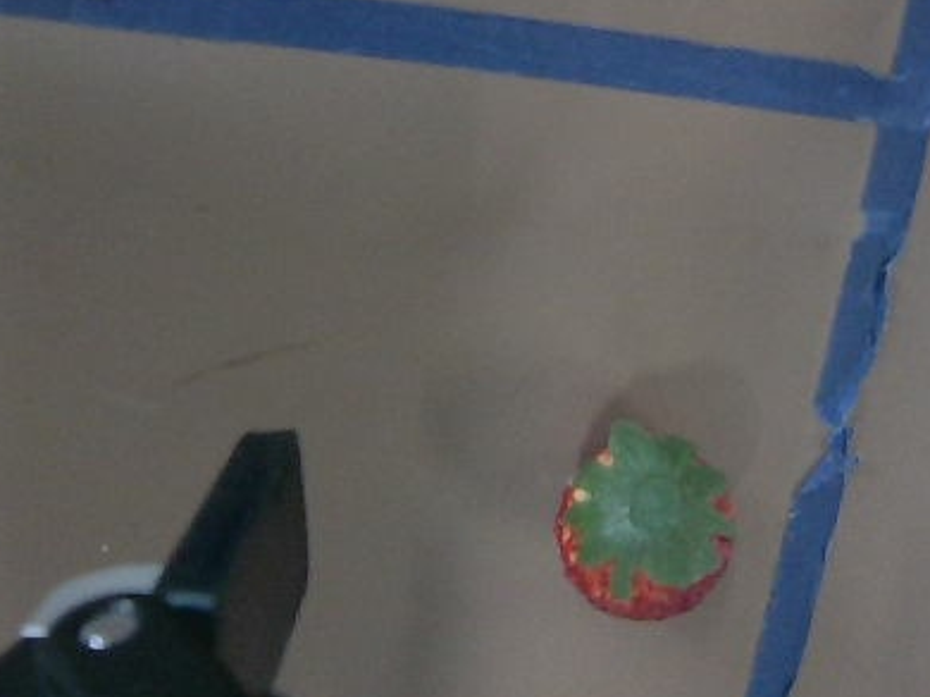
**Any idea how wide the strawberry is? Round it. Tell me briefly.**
Side to side, the width of the strawberry is about 3 cm.

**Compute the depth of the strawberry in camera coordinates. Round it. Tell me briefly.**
From the lens, the strawberry is about 18 cm away.

